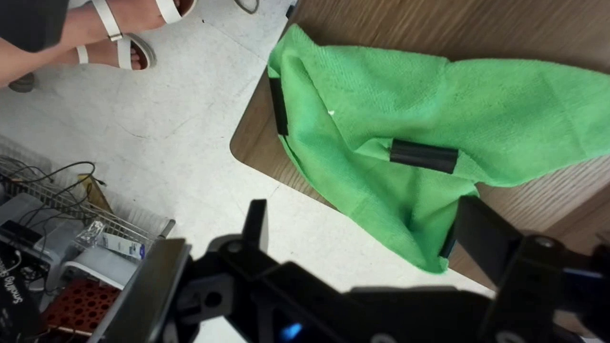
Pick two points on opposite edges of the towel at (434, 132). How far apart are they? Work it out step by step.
Physical size ~ 16.4 cm
Edge pixels: (415, 265), (446, 58)
Apparent size = sqrt((446 - 415)**2 + (265 - 58)**2) = 209 px
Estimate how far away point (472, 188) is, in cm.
28.3
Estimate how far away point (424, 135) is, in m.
0.265
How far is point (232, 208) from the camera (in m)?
1.260
